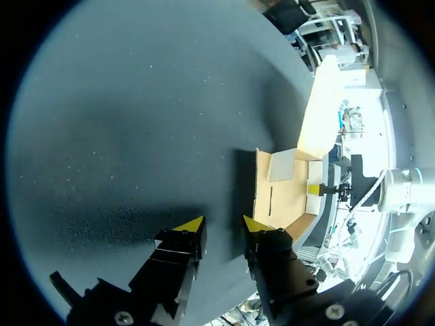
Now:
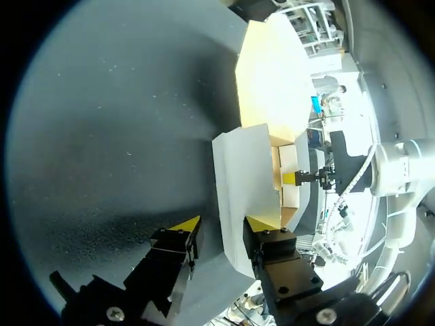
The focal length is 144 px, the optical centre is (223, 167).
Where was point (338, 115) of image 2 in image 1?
[358, 131]
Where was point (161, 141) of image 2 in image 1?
[244, 151]
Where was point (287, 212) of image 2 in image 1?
[306, 220]
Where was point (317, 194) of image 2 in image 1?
[329, 207]
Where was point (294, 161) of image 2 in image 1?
[319, 175]
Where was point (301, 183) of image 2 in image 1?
[323, 194]
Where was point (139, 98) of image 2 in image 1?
[230, 112]
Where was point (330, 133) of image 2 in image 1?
[351, 155]
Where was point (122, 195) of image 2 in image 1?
[214, 189]
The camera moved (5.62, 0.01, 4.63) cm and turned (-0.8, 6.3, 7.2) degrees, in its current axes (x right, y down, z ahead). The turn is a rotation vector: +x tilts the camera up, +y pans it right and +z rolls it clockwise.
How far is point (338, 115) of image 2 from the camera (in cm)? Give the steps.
In image 1: (358, 131)
Lens distortion: too large to triangulate
Estimated depth ≈ 315.6 cm
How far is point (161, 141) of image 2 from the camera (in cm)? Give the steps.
In image 1: (244, 151)
Lens distortion: too large to triangulate
Estimated depth ≈ 11.4 cm
